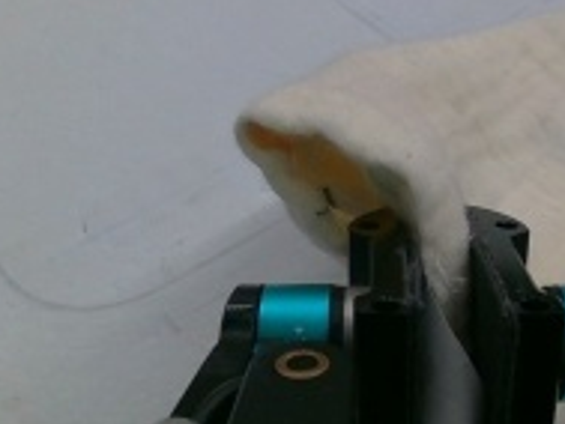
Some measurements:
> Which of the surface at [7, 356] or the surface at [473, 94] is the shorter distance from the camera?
the surface at [7, 356]
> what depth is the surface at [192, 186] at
roughly 18.6 centimetres
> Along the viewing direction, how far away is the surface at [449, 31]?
roughly 23.4 centimetres
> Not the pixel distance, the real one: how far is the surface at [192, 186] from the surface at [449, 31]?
roughly 11.5 centimetres
